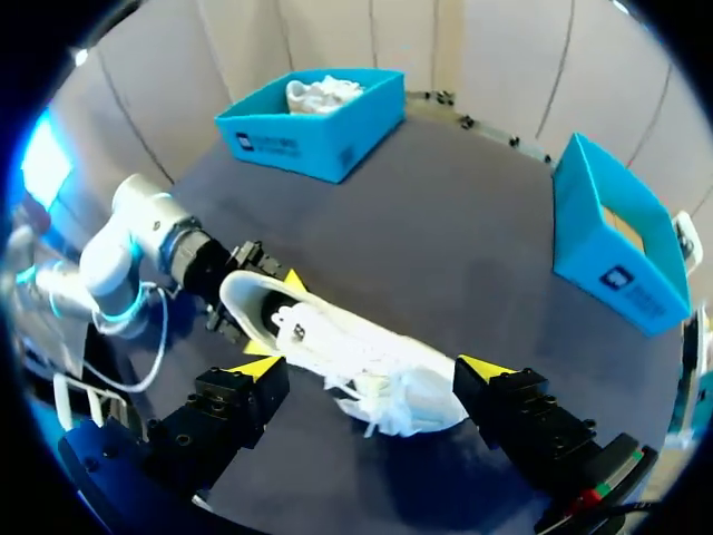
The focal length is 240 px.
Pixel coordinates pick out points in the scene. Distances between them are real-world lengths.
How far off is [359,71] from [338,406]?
27.09 inches

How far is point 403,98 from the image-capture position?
457 millimetres

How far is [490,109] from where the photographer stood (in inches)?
58.85

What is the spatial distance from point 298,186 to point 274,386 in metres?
0.412

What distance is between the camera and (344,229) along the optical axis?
365 mm

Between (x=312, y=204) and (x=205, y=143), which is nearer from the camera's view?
(x=312, y=204)

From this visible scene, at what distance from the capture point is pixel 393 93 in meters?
0.405

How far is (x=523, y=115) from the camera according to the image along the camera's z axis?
1.322 m

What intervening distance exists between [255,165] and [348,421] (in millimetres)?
562

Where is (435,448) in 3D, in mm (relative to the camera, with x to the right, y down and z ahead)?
(76, 212, 221)

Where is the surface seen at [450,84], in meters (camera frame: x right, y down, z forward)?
(0.850, -2.070, 1.831)

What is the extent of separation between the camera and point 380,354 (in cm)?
18.7

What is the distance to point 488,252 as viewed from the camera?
1.079ft

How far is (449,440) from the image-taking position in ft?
0.732

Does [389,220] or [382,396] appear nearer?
[382,396]

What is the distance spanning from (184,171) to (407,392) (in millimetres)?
1912

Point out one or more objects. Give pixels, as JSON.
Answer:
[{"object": "laces", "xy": [390, 396]}]

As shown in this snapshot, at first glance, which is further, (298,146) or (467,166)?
(467,166)
